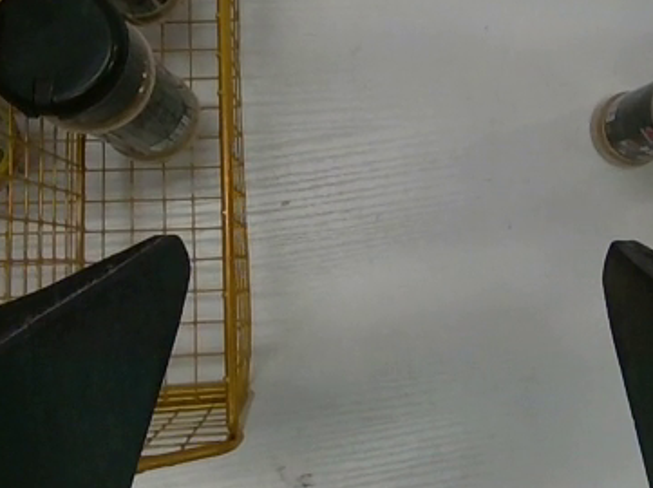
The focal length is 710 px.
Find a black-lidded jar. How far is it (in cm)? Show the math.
Pixel: (69, 62)
Opposite edges: (48, 117), (137, 29)
Span in the image = √((137 − 48)² + (117 − 29)²) = 125 px
True span ≈ 3.6 cm
Depth = focal length × true span ÷ span in the image = 710 × 3.6 ÷ 125 = 20.4 cm
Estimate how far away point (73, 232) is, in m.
0.325
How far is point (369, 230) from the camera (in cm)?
34.9
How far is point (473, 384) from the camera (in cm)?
34.6
